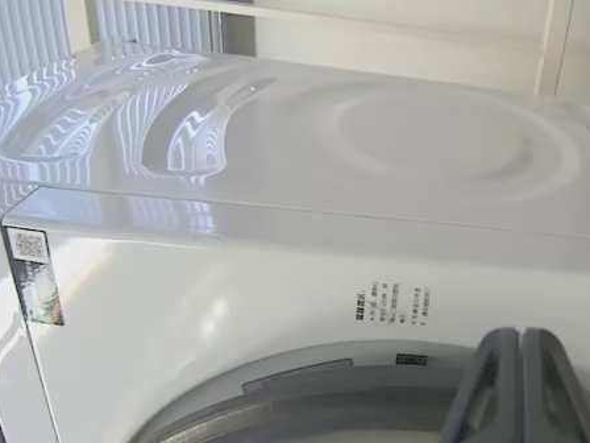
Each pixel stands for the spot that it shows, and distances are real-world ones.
Going straight from point column 241, row 266 to point column 543, row 103 covers 387 mm.
In this image, the depth of point column 223, row 418 is roughly 429 mm.
Measured from the camera, the closer of point column 415, row 82 and point column 552, row 313 is point column 552, row 313.
Of the two, point column 543, row 103 and point column 241, row 266, the one nearest the camera is point column 241, row 266.
The camera sees point column 92, row 63 at a depth of 691 mm.
